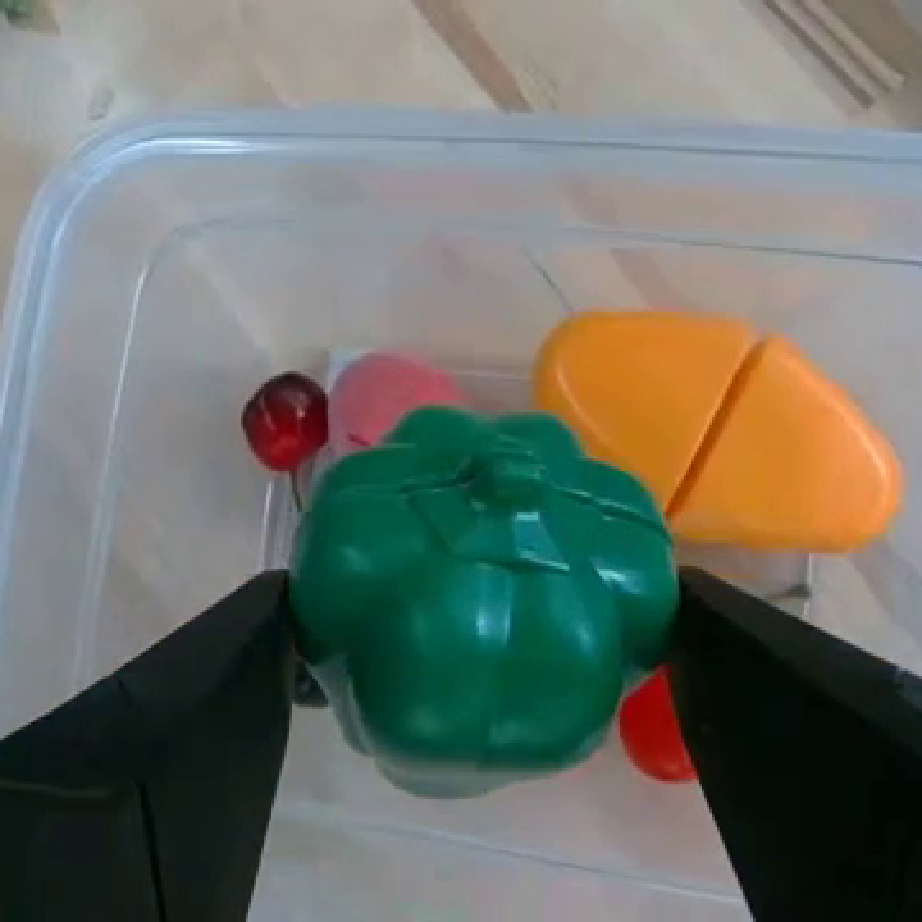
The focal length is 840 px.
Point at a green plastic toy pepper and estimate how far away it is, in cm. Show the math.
Position in the image: (482, 554)
Opposite edges: (320, 482), (615, 708)
Span in pixels = √((615 - 320)² + (708 - 482)²) = 372 px
Physical span ≈ 4.2 cm
Depth = focal length · physical span / span in pixels = 840 · 4.2 / 372 = 9.5 cm
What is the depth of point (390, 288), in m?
0.216
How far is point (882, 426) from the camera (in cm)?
19.0
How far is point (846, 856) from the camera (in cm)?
6.8
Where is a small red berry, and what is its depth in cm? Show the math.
Position in the image: (283, 418)
Opposite edges: (254, 453), (321, 386)
Span in pixels = √((321 - 254)² + (453 - 386)²) = 95 px
Physical span ≈ 2.3 cm
Depth = focal length · physical span / span in pixels = 840 · 2.3 / 95 = 20.3 cm
